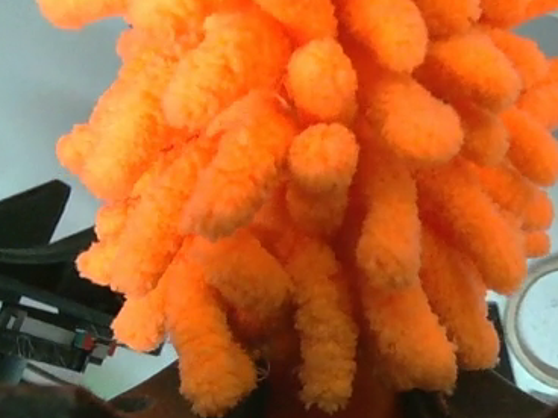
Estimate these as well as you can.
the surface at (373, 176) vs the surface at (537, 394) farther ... the surface at (537, 394)
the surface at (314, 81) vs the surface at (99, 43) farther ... the surface at (99, 43)
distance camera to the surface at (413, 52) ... 3 inches
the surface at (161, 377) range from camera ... 4 inches
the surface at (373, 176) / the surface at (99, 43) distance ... 18 inches
